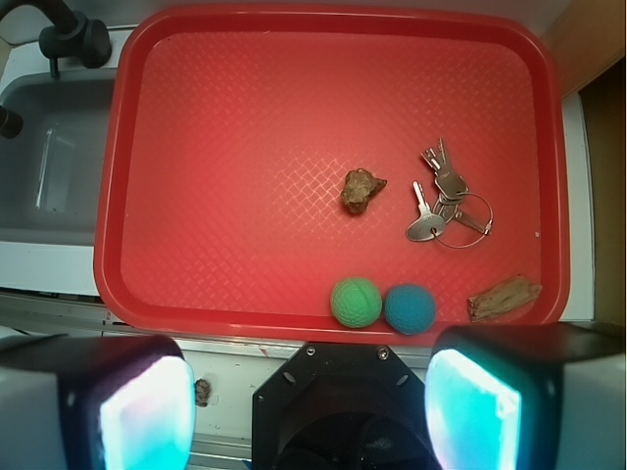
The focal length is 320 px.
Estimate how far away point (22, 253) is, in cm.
31.9
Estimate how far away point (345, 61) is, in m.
0.307
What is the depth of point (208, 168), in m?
0.298
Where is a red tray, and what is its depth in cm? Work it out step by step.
Position in the image: (236, 109)
Edges: (105, 162), (565, 186)
Size in pixels = sqrt((565 - 105)^2 + (186 - 162)^2) = 461 px
Physical size ≈ 42.3 cm
Distance from the camera = focal length * physical size / size in pixels = 320 * 42.3 / 461 = 29.4 cm
